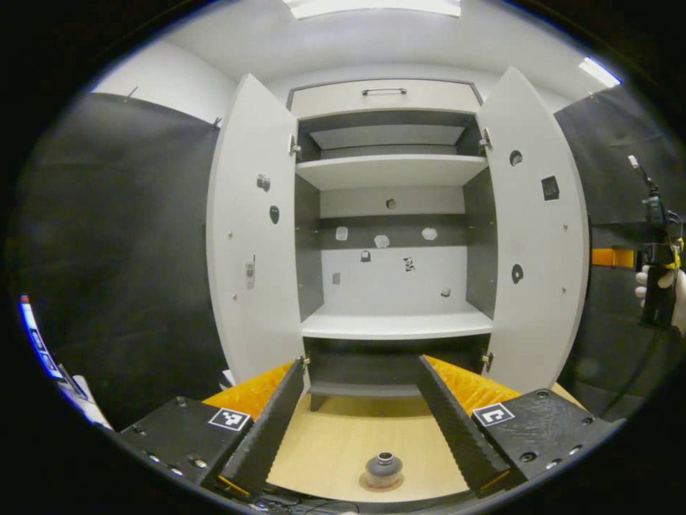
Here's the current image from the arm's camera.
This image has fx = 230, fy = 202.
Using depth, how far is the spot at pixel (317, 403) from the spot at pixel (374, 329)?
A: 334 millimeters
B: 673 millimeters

A

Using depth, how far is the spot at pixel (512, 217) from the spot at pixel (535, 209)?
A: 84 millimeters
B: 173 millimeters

A

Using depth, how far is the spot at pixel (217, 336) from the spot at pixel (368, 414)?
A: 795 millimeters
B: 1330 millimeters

A

